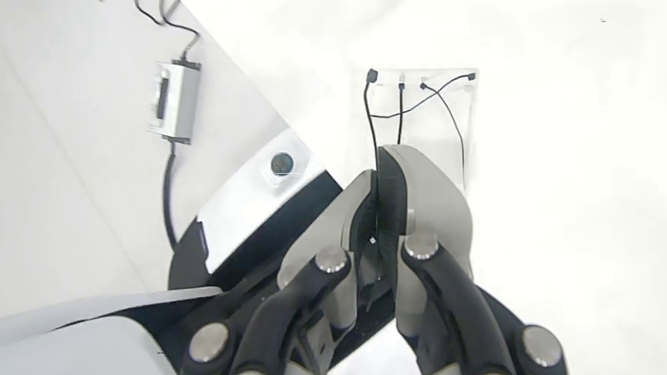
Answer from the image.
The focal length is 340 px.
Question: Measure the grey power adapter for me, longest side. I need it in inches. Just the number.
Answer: 10.5

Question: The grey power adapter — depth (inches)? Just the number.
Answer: 44.4

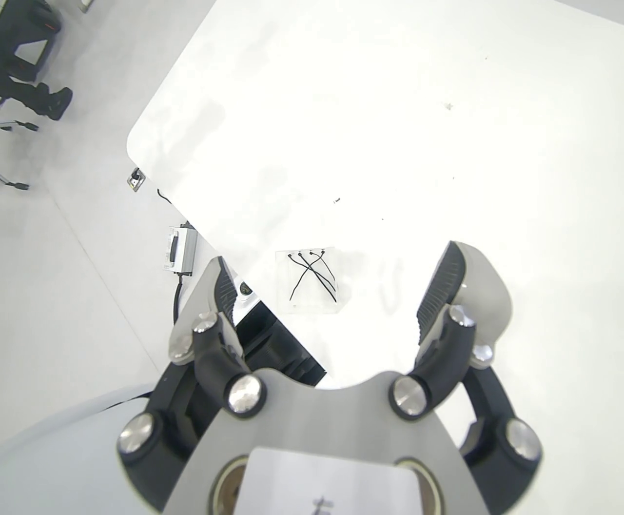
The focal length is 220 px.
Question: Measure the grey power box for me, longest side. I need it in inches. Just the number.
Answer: 10.9

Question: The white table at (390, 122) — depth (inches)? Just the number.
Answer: 13.2

